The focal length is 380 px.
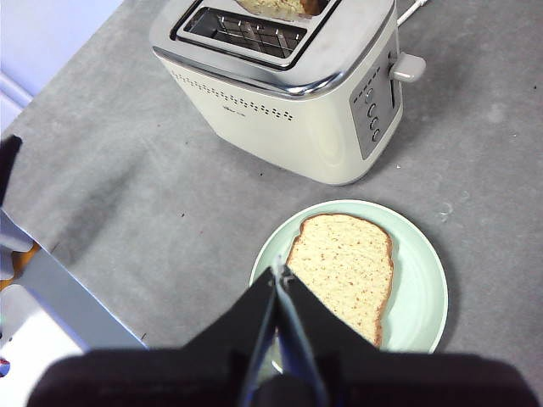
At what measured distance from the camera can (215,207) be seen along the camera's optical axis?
0.514 meters

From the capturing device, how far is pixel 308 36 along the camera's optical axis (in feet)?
1.107

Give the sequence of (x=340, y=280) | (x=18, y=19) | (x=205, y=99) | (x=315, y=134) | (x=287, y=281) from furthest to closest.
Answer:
1. (x=18, y=19)
2. (x=205, y=99)
3. (x=340, y=280)
4. (x=315, y=134)
5. (x=287, y=281)

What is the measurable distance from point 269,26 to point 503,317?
35.3 cm

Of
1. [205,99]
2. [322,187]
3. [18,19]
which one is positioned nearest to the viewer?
[205,99]

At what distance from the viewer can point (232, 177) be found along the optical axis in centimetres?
52.7

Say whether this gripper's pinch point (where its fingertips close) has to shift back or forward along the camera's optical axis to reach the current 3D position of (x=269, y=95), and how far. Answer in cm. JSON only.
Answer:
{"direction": "forward", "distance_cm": 20.5}

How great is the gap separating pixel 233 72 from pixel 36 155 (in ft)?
1.678

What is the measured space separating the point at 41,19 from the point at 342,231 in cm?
121.8

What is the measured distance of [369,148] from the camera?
418 mm

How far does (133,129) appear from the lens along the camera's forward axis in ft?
2.083

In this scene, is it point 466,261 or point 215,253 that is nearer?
point 466,261

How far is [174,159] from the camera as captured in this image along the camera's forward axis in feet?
1.889

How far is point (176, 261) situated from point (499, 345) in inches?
14.43

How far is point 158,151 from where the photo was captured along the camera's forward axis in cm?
59.5

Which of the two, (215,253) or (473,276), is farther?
(215,253)

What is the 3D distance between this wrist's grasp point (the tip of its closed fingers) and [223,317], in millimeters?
44

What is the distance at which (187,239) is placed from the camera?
0.505 meters

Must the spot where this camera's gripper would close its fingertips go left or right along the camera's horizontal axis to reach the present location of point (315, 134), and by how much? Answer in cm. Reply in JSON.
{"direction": "right", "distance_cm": 3.6}

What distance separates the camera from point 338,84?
319 mm

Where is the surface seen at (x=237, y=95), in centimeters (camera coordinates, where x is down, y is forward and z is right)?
(-10.4, 37.3, -3.9)

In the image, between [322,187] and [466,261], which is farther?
[322,187]

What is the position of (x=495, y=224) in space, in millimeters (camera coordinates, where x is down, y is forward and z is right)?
(23, 394, 222)

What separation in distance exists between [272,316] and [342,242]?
31.2 cm

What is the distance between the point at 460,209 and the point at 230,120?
276 mm

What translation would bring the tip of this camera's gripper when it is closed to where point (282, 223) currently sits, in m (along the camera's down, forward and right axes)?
(0.000, 0.339, 0.005)

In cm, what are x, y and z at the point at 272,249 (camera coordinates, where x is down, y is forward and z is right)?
(5.6, 45.2, -0.7)
